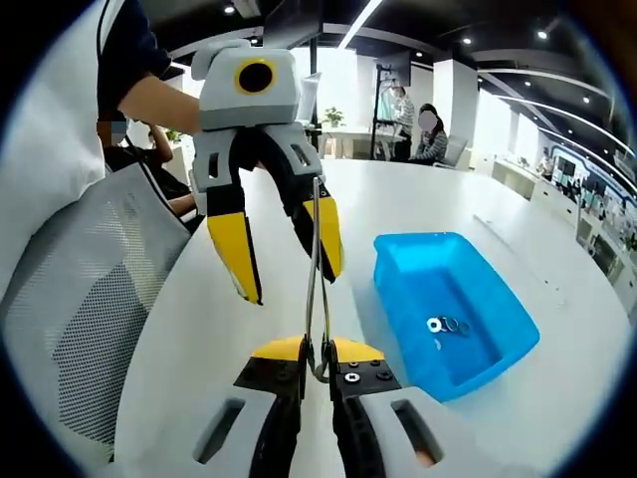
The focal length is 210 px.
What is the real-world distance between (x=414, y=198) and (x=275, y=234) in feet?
1.054

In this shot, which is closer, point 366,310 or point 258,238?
point 366,310

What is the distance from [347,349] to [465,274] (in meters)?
0.192

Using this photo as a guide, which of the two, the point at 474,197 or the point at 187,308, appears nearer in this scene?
the point at 187,308

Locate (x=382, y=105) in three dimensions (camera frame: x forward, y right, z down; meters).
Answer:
(1.541, 0.567, -1.249)

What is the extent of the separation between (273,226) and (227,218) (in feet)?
0.736

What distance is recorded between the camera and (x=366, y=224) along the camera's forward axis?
13.12 inches

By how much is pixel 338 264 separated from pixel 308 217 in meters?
0.032

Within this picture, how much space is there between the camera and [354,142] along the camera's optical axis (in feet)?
8.568

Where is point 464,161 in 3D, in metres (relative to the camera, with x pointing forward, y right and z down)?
(2.890, 2.568, -1.452)

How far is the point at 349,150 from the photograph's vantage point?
9.205 feet

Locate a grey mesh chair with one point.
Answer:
[81,330]

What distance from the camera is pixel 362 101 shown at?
336.7cm

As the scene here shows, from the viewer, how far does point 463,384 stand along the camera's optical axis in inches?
3.19

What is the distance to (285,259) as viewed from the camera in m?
0.260

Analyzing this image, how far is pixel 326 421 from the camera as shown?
10.9 cm

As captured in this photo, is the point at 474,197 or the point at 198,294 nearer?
the point at 198,294

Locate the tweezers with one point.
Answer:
(314, 270)

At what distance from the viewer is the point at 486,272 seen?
0.559ft
